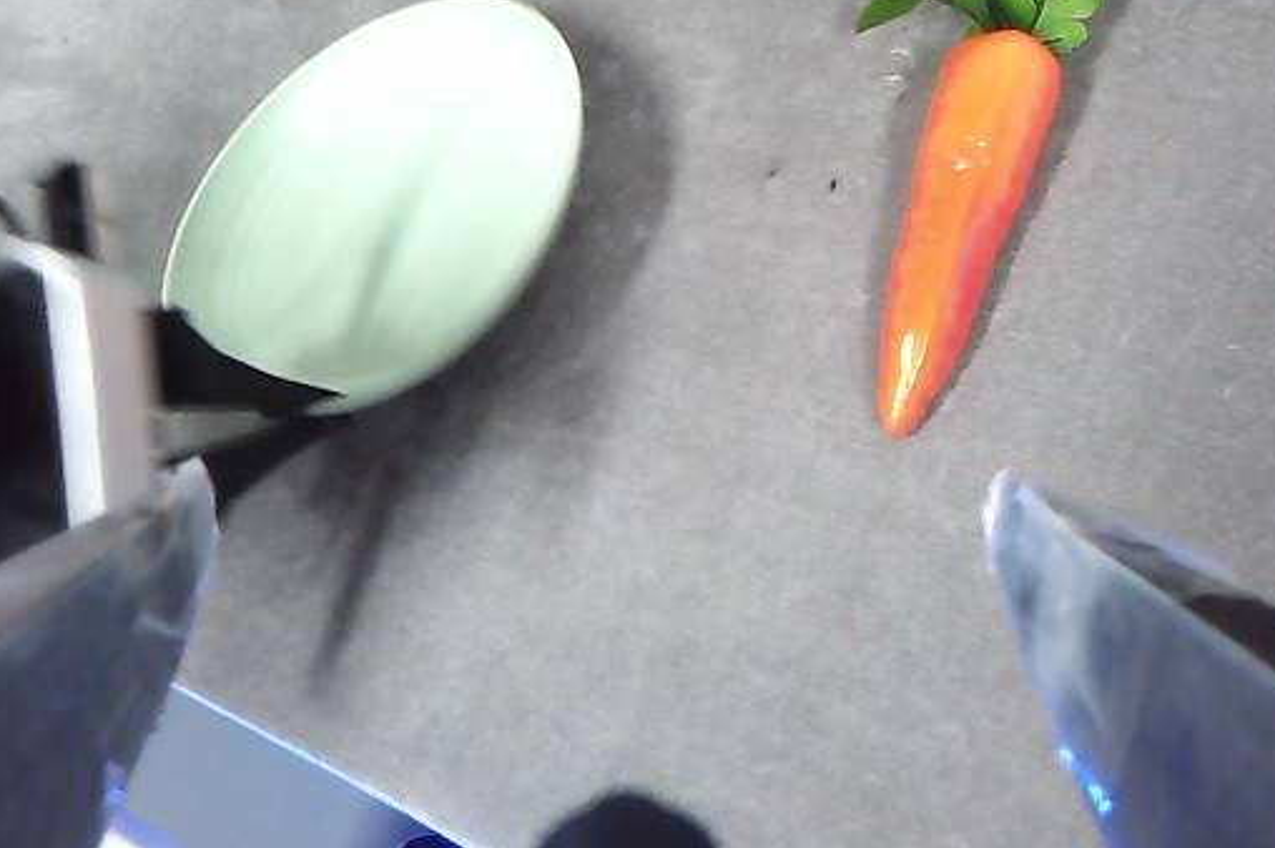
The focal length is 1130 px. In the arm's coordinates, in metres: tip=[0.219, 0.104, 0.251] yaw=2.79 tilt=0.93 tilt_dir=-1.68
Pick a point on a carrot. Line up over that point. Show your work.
Carrot: pixel (995, 101)
Going straight down, the gripper lands at: (848, 768)
Offset right in the image ≈ 0.071 m
Offset up in the image ≈ 0.194 m
Image right, in the arm's axes = (cos(yaw), sin(yaw)) = (cos(2.79), sin(2.79)) = (-0.939, 0.344)
Image up, in the arm's axes = (-sin(yaw), cos(yaw)) = (-0.344, -0.939)
Move = offset right * image right + offset up * image up = 0.071 * (-0.939, 0.344) + 0.194 * (-0.344, -0.939) = (-0.133, -0.158) m
New position = tip + move = (0.219, 0.104) + (-0.133, -0.158) = (0.086, -0.054) m
Distance to move = sqrt((-0.133)^2 + (-0.158)^2) = 0.207 m
Lined up already (within 0.02 m)? 0.207 >= 0.02, so no
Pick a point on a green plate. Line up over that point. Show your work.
Green plate: pixel (375, 214)
Going straight down, the gripper lands at: (848, 768)
Offset right in the image ≈ -0.179 m
Offset up in the image ≈ 0.224 m
Image right, in the arm's axes = (cos(yaw), sin(yaw)) = (cos(2.79), sin(2.79)) = (-0.939, 0.344)
Image up, in the arm's axes = (-sin(yaw), cos(yaw)) = (-0.344, -0.939)
Move = offset right * image right + offset up * image up = -0.179 * (-0.939, 0.344) + 0.224 * (-0.344, -0.939) = (0.091, -0.272) m
New position = tip + move = (0.219, 0.104) + (0.091, -0.272) = (0.310, -0.168) m
Distance to move = sqrt(0.091^2 + (-0.272)^2) = 0.287 m
Lined up already (within 0.02 m)? 0.287 >= 0.02, so no
